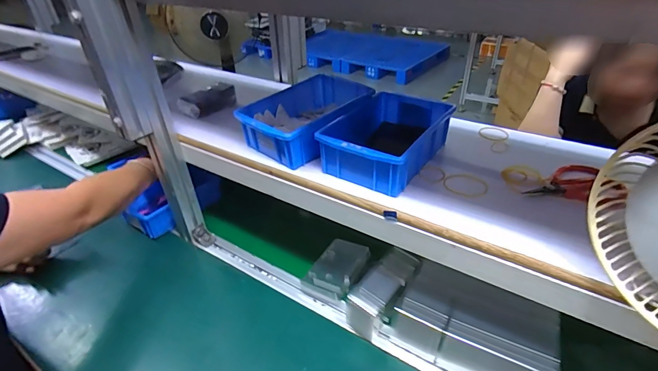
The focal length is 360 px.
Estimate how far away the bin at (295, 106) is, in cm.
59.8
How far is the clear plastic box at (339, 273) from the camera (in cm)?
66.7
